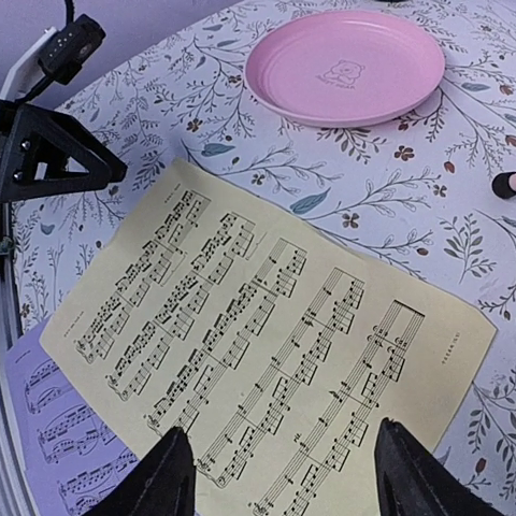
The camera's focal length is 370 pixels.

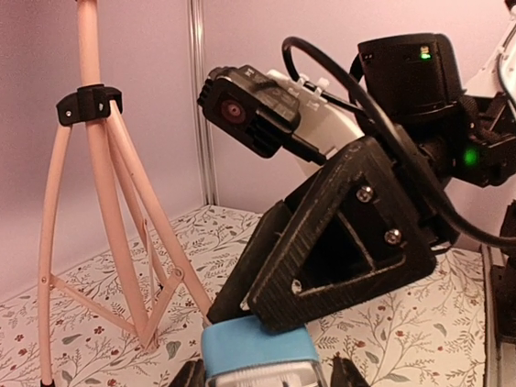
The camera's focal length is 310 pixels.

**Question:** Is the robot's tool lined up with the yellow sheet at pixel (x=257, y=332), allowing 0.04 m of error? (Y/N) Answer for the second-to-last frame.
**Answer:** N

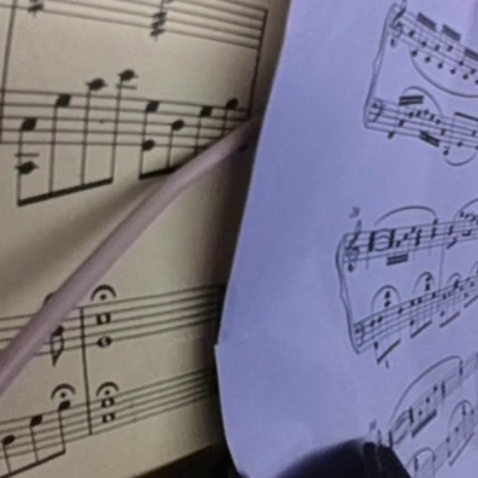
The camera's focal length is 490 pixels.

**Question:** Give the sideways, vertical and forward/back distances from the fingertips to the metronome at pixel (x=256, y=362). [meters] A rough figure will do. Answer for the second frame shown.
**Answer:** 0.00 m to the left; 0.01 m up; 0.00 m back

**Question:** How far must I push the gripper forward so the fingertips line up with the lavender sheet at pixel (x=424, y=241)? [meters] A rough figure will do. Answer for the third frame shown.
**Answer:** 0.03 m

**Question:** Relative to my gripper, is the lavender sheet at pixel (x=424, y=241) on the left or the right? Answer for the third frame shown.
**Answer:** Right

